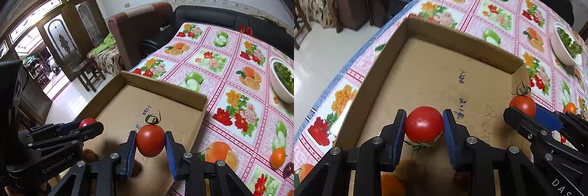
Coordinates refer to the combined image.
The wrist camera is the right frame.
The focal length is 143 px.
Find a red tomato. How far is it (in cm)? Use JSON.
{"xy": [424, 124], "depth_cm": 10.1}
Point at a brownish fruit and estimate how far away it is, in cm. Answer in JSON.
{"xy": [413, 170], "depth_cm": 11.3}
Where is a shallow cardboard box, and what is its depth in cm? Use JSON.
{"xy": [454, 38], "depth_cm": 20.3}
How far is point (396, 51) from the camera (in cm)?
19.5
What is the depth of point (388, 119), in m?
0.155
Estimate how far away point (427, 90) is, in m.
0.181
